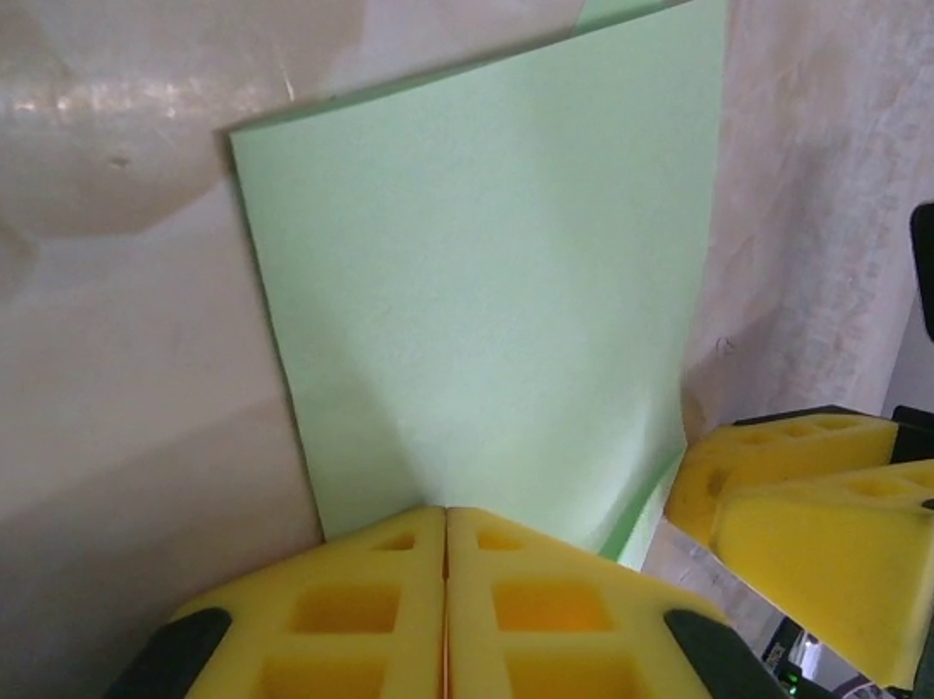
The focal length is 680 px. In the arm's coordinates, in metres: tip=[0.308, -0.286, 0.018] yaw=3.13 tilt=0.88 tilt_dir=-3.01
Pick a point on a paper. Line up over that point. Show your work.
Paper: at (480, 240)
Where the gripper would land: (428, 529)
Offset right in the image: about 0.009 m
Offset up in the image: about 0.041 m
Image right, in the arm's axes = (cos(yaw), sin(yaw)) = (cos(3.13), sin(3.13)) = (-1.000, 0.012)
Image up, in the arm's axes = (-sin(yaw), cos(yaw)) = (-0.012, -1.000)
Move = offset right * image right + offset up * image up = 0.009 * (-1.000, 0.012) + 0.041 * (-0.012, -1.000) = (-0.009, -0.041) m
Goal = tip + move = (0.308, -0.286) + (-0.009, -0.041) = (0.299, -0.327) m
Distance to move = sqrt((-0.009)^2 + (-0.041)^2) = 0.042 m
Lined up already (within 0.02 m)? 0.042 >= 0.02, so no
